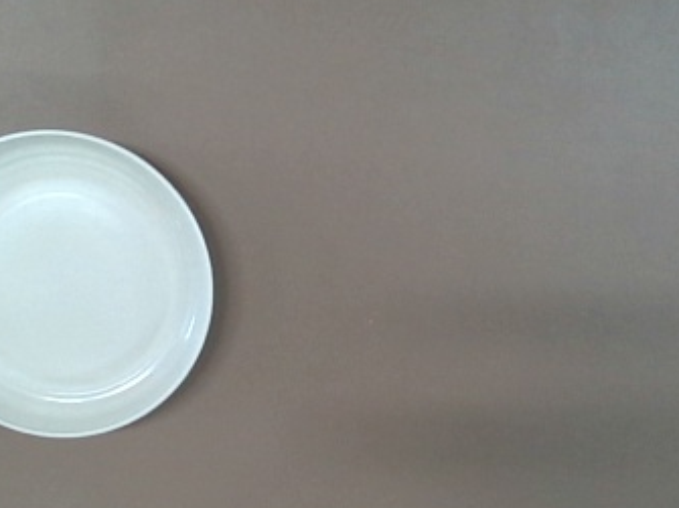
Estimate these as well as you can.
**Question:** Where along the depth axis is the point at 495,506, counting from the camera?
[a] 31.3 cm
[b] 98.9 cm
[c] 175.6 cm
[d] 55.6 cm
**Answer:** [d] 55.6 cm

**Question:** How much is the distance from the point at 207,361 to the point at 467,401?
[a] 17.8 cm
[b] 32.3 cm
[c] 58.5 cm
[d] 9.8 cm
**Answer:** [a] 17.8 cm

**Question:** how far away is the point at 39,438 from the camera in this shot
[a] 27.6 cm
[b] 14.8 cm
[c] 51.4 cm
[d] 96.0 cm
**Answer:** [c] 51.4 cm

**Question:** Find the distance between the point at 165,326 and the camera.
[a] 50.2 cm
[b] 24.4 cm
[c] 35.0 cm
[d] 17.1 cm
**Answer:** [a] 50.2 cm

**Question:** What distance separates the point at 495,506 from the point at 282,474?
[a] 42.8 cm
[b] 15.2 cm
[c] 25.5 cm
[d] 71.8 cm
**Answer:** [b] 15.2 cm

